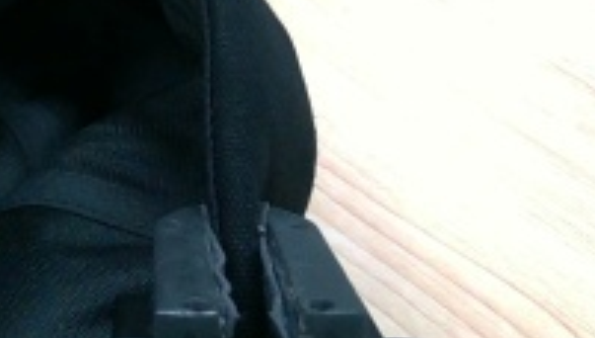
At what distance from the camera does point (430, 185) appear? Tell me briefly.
The distance between the lens and point (430, 185) is 25.2 cm.
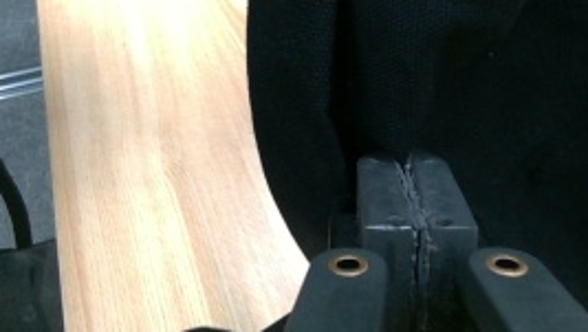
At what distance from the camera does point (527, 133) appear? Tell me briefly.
The distance between the lens and point (527, 133) is 13.2 cm.
